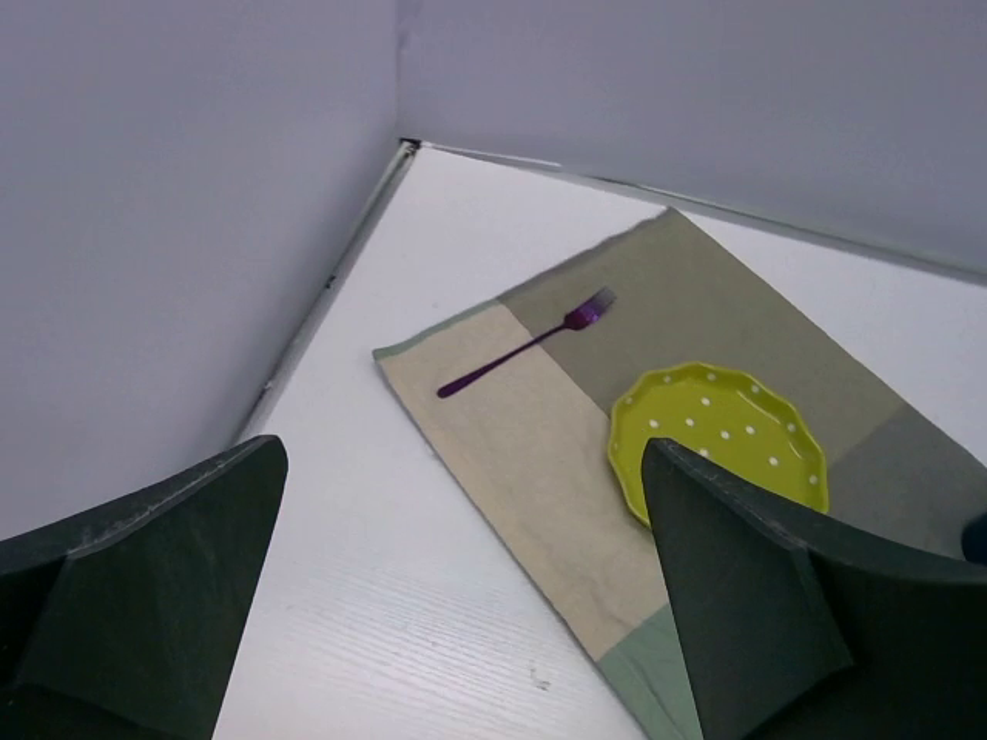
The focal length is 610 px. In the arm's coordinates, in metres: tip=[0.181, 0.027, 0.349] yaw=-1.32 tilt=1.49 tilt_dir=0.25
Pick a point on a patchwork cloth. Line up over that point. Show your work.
Patchwork cloth: pixel (518, 438)
Spot straight below the gripper: (450, 676)
Offset right in the image ≈ 0.053 m
Offset up in the image ≈ 0.194 m
Image right, in the arm's axes = (cos(yaw), sin(yaw)) = (cos(-1.32), sin(-1.32)) = (0.248, -0.969)
Image up, in the arm's axes = (-sin(yaw), cos(yaw)) = (0.969, 0.248)
Move = offset right * image right + offset up * image up = 0.053 * (0.248, -0.969) + 0.194 * (0.969, 0.248) = (0.201, -0.003) m
New position = tip + move = (0.181, 0.027) + (0.201, -0.003) = (0.382, 0.024) m
Distance to move = sqrt(0.201^2 + (-0.003)^2) = 0.201 m
Lined up to begin with (within 0.02 m)? 0.201 >= 0.02, so no
